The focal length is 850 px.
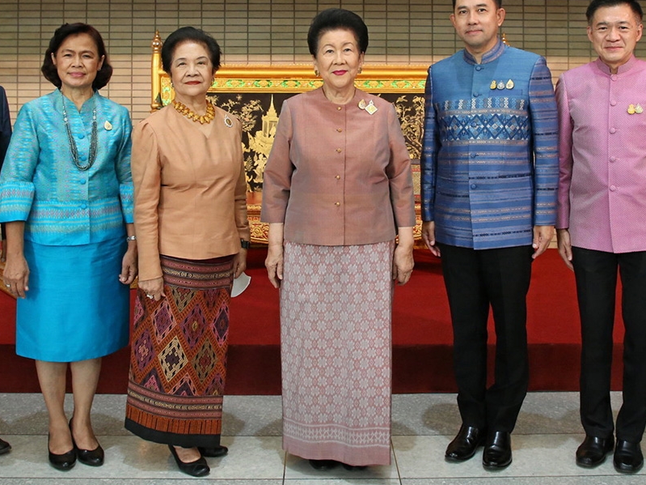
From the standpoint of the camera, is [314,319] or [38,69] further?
[38,69]

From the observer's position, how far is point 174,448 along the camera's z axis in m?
2.87

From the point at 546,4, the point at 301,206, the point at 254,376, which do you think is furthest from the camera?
the point at 546,4

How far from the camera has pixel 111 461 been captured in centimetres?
291

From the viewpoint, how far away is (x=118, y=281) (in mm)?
2940

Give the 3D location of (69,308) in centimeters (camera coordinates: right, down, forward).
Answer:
(-83, 21, 281)

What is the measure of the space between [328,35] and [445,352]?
1.62 metres

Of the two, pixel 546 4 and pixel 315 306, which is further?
pixel 546 4

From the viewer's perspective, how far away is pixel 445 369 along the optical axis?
12.0ft

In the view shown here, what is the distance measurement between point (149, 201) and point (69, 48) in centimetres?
56

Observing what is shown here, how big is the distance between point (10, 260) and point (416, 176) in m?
2.98

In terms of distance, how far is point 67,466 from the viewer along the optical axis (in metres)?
2.84

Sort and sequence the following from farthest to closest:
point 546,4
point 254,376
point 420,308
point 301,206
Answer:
point 546,4 > point 420,308 > point 254,376 > point 301,206

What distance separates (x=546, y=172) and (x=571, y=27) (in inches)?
171

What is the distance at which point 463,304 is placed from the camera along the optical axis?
289cm

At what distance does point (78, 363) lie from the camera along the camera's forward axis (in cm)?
289

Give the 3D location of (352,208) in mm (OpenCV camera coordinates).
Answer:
(94, -106, 2664)

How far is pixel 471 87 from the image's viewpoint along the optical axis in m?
2.75

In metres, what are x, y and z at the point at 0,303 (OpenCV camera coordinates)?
(-1.73, 0.32, 4.61)

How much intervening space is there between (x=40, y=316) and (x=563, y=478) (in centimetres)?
178

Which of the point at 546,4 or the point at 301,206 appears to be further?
the point at 546,4

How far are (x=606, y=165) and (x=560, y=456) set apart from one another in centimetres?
100

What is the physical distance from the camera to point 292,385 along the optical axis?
9.22 feet
